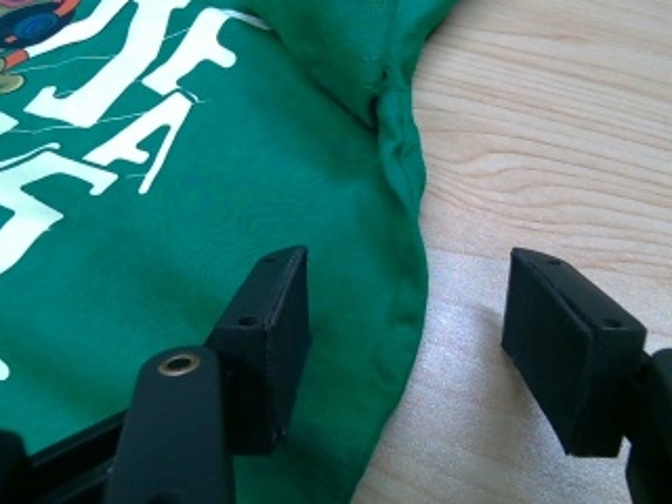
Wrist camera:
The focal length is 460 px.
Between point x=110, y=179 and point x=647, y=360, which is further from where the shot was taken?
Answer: Point x=110, y=179
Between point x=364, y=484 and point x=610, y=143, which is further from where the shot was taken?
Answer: Point x=610, y=143
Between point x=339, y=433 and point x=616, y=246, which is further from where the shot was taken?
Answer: Point x=616, y=246
